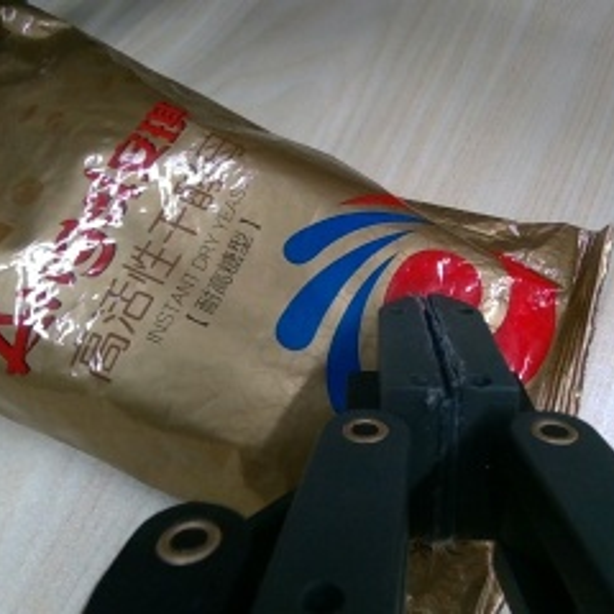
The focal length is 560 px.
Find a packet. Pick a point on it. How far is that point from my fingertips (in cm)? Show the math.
Where the fingertips would meet: at (423, 344), depth ≈ 11.4 cm
Packet: at (118, 262), depth ≈ 11.0 cm
Ahead = object depth − fingertip depth = 11.0 − 11.4 = -0.4 cm
Right of the fingertips ≈ -6.1 cm
Down from the fingertips ≈ -1.6 cm
Straight-line distance = √(ahead² + right² + down²) = √((-0.4)² + (-6.1)² + (-1.6)²) = 6.3 cm
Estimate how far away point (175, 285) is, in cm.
11.1
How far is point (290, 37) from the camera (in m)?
0.173
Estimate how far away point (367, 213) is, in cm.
12.2
